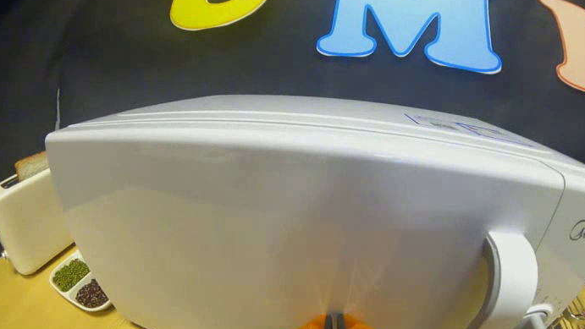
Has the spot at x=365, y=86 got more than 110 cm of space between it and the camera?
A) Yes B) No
B
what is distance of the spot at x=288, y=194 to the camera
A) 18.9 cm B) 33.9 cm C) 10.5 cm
C
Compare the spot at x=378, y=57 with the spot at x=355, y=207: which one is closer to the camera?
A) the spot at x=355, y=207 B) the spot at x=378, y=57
A
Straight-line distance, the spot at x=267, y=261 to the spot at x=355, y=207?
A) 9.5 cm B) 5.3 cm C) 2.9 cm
B
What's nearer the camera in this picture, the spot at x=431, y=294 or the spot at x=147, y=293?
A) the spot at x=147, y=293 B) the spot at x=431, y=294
B
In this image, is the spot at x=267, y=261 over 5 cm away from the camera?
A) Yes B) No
A
